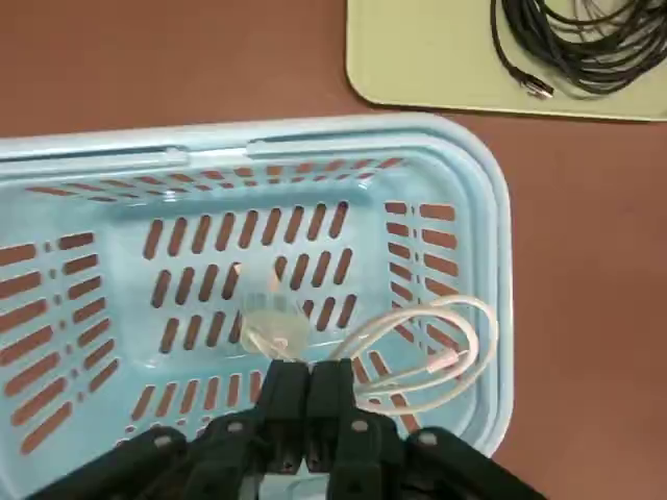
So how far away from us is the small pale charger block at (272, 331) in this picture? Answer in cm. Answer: 39.8 cm
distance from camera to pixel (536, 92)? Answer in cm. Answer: 40.8 cm
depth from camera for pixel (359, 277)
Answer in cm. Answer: 41.1 cm
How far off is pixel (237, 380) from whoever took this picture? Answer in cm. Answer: 37.9 cm
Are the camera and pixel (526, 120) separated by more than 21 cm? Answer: yes
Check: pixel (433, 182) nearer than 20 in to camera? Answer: yes
